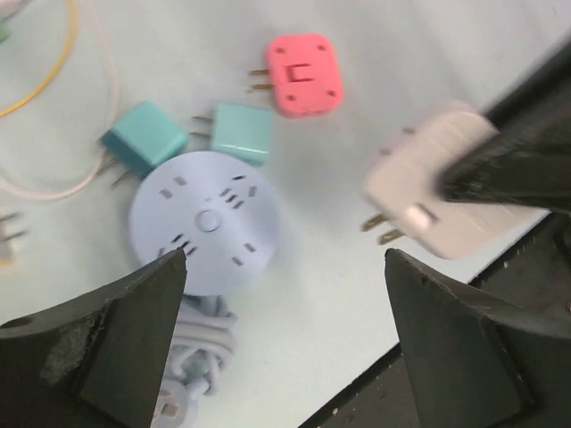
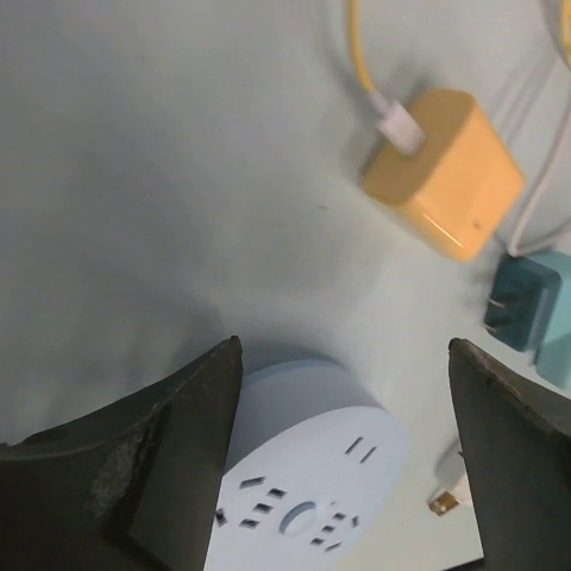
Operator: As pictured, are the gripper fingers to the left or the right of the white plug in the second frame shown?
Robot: left
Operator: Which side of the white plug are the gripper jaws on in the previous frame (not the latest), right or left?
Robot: left
